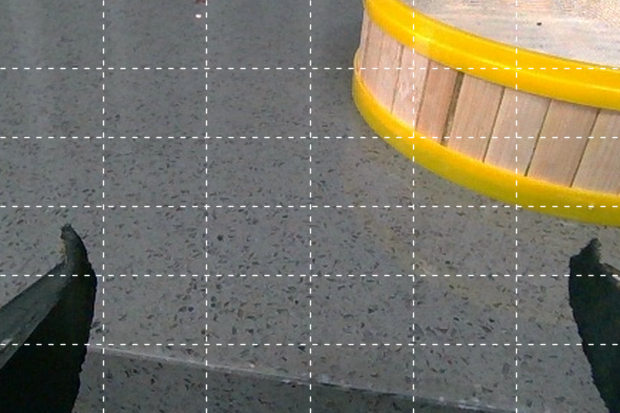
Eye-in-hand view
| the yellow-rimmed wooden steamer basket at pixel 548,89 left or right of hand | right |
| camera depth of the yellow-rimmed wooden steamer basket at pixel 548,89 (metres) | 0.215 |
